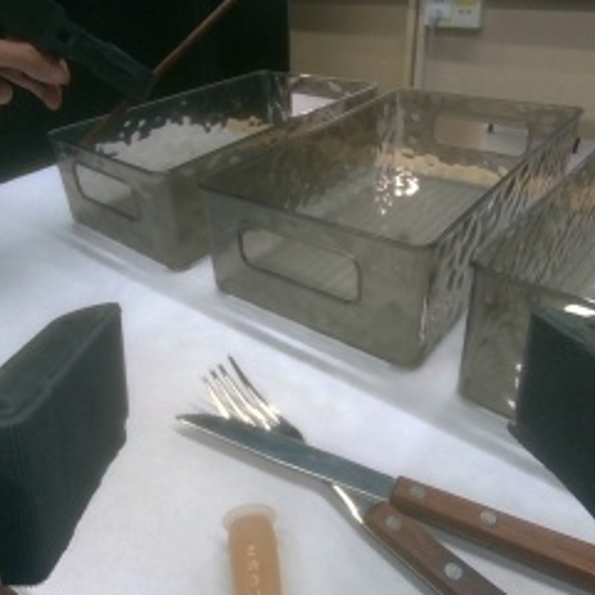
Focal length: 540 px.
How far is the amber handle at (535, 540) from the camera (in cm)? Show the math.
Physical size ≈ 1.4 cm
Edges: (527, 564), (540, 527)
Size in the image = √((540 − 527)² + (564 − 527)²) = 39 px
Distance from the camera = focal length × physical size ÷ size in the image = 540 × 1.4 ÷ 39 = 19.4 cm
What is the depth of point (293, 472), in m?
0.240
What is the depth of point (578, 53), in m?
1.210
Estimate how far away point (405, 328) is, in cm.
27.4
